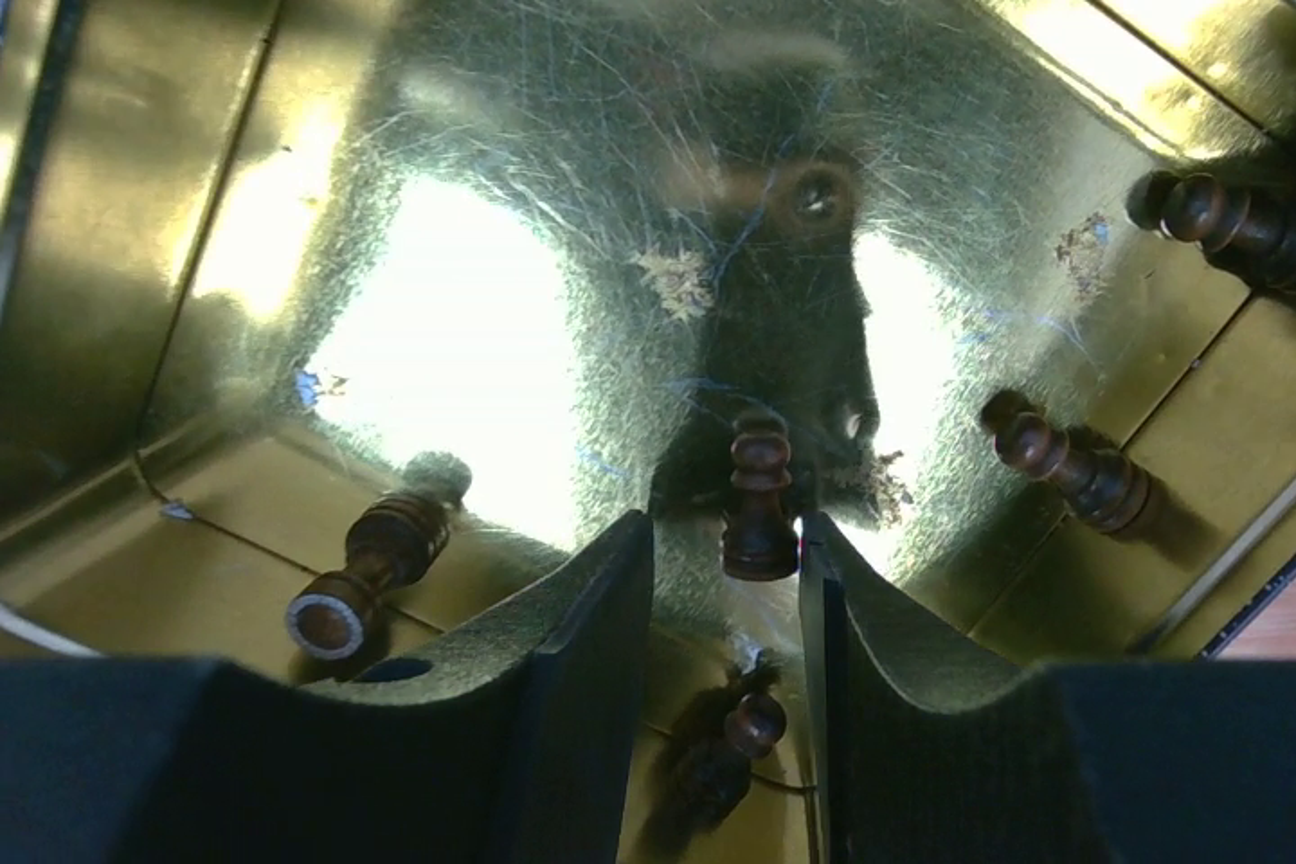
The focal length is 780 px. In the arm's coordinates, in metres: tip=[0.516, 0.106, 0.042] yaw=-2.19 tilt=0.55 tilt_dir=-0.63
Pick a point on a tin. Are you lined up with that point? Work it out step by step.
Tin: at (180, 216)
Spot straight below the gripper: (725, 528)
Error right in the image ≈ -0.091 m
Error up in the image ≈ 0.058 m
Image right, in the arm's axes = (cos(yaw), sin(yaw)) = (cos(-2.19), sin(-2.19)) = (-0.580, -0.814)
Image up, in the arm's axes = (-sin(yaw), cos(yaw)) = (0.814, -0.580)
Move = error right × image right + error up × image up = -0.091 × (-0.580, -0.814) + 0.058 × (0.814, -0.580) = (0.100, 0.040) m
Goal = tip + move = (0.516, 0.106) + (0.100, 0.040) = (0.616, 0.146) m
Distance to move = √(0.100² + 0.040²) = 0.108 m
Lined up (within 0.02 m)? 0.108 ≥ 0.02, so no
